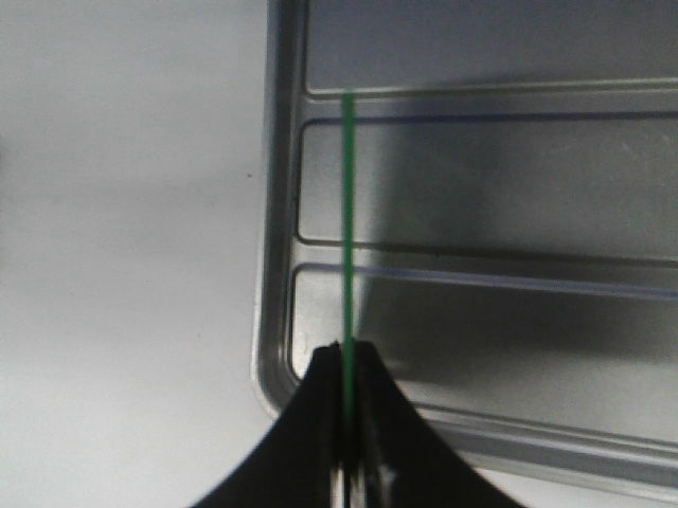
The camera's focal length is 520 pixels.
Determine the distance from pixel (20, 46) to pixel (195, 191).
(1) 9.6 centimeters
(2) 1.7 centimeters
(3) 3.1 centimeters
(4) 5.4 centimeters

(1) 9.6 centimeters

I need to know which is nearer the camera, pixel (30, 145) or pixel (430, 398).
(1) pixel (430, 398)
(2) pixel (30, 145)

(1) pixel (430, 398)

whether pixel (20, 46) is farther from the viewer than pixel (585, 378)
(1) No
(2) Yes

(2) Yes

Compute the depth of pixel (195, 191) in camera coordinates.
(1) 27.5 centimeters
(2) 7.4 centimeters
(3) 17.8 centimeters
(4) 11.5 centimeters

(3) 17.8 centimeters

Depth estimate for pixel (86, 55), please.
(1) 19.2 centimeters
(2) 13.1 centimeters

(1) 19.2 centimeters

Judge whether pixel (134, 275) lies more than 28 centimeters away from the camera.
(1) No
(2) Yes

(1) No

